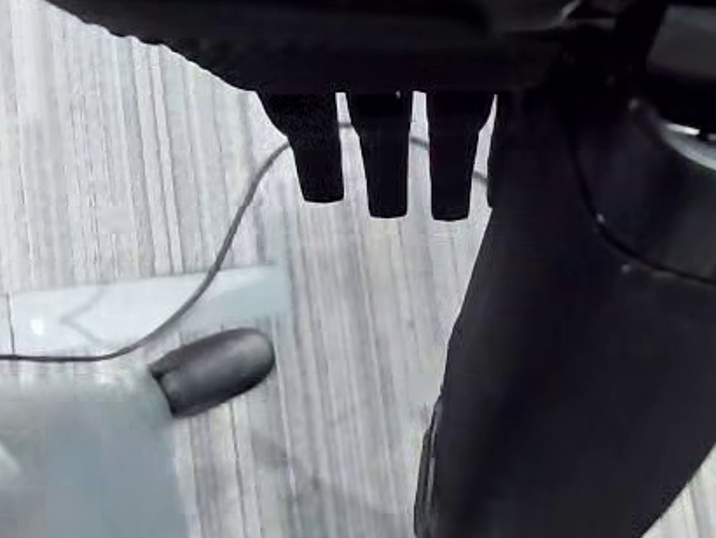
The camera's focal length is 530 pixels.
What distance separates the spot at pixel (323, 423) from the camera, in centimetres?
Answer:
61.2 centimetres.
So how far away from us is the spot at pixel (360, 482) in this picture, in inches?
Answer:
24.1 inches.
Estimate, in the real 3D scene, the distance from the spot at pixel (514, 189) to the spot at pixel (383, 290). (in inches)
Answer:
22.4 inches.
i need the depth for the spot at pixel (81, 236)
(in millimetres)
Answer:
598 millimetres.
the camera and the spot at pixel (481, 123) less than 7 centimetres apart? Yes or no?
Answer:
No.
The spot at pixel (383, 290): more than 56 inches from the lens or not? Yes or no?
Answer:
No.
